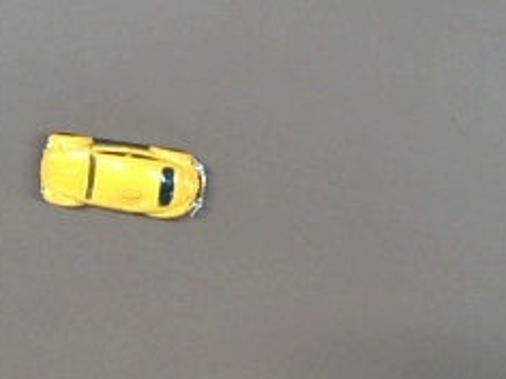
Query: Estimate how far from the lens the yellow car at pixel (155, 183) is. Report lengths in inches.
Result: 21.2 inches
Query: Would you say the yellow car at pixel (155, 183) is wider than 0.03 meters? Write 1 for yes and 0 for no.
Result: 1
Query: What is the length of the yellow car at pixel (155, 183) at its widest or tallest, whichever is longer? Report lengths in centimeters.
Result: 10.7 centimeters
